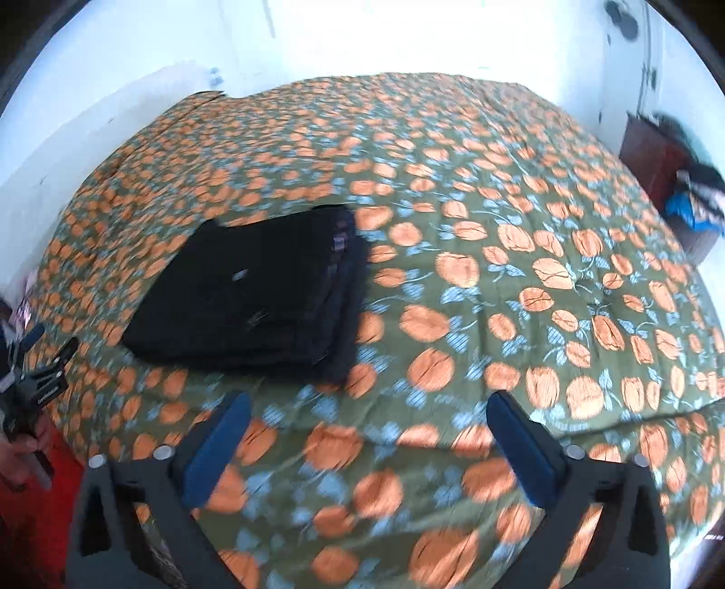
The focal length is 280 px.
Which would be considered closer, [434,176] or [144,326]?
[144,326]

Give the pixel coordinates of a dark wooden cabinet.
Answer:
(653, 153)

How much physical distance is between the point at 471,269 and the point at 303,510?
0.980 feet

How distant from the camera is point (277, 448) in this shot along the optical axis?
0.695 feet

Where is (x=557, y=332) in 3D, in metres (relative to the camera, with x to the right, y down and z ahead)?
(0.199, 0.023, 0.243)

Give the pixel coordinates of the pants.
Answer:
(258, 285)

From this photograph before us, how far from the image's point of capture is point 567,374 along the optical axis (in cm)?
21.6

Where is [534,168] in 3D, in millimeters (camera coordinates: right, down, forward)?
(324, -278, 420)

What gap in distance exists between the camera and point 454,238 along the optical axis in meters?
0.34

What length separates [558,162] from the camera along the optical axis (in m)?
0.43

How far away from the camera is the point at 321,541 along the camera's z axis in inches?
6.36

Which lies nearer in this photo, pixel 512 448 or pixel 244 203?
pixel 512 448

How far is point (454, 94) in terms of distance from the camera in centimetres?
73.8

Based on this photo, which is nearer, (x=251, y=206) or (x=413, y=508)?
(x=413, y=508)

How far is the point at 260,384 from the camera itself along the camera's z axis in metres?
0.25

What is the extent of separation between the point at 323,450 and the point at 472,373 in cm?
14.6

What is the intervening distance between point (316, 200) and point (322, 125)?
416 mm

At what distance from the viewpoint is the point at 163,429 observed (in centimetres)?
22.6

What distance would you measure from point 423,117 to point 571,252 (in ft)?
1.79
